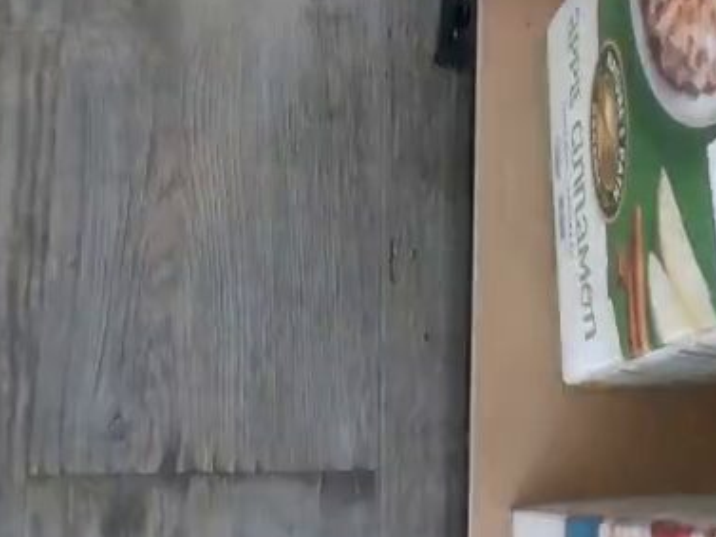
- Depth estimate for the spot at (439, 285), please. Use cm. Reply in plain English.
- As far as I can tell, the spot at (439, 285) is 46.6 centimetres from the camera.
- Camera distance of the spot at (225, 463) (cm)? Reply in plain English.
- Measured from the camera, the spot at (225, 463) is 45.0 centimetres away.
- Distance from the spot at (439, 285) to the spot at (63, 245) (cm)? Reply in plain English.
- The vector from the spot at (63, 245) to the spot at (439, 285) has a length of 15.0 centimetres.
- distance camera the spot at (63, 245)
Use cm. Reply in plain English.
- As far as I can tell, the spot at (63, 245) is 46.7 centimetres from the camera.
